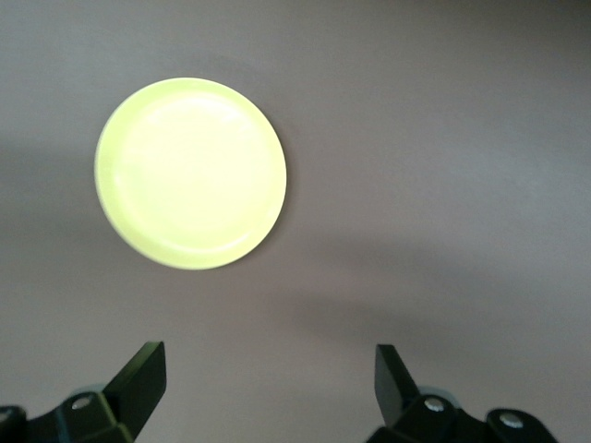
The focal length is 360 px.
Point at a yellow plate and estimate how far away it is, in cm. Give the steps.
Position in the image: (189, 161)
Edges: (95, 173), (285, 173)
Size in pixels = 285 − 95 = 190 px
Actual size ≈ 18.6 cm
Depth = focal length × actual size / size in pixels = 360 × 18.6 / 190 = 35.2 cm
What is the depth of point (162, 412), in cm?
41.0
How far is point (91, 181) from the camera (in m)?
0.365
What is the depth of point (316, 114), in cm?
35.6
